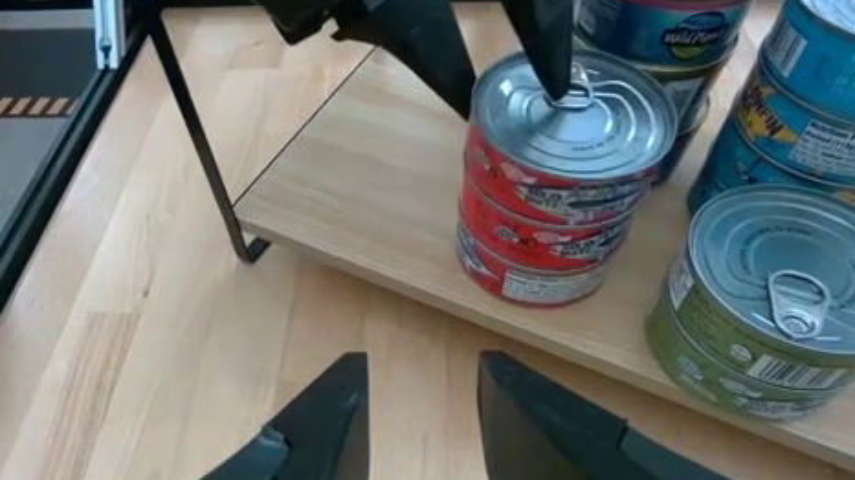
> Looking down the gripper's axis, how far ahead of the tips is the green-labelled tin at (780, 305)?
0.113 meters
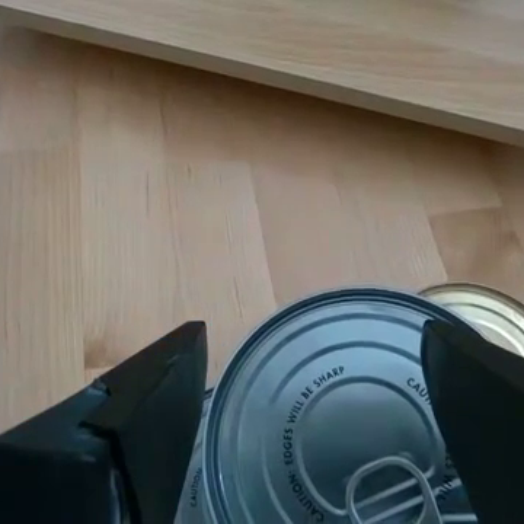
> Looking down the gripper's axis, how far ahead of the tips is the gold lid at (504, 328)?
0.081 meters
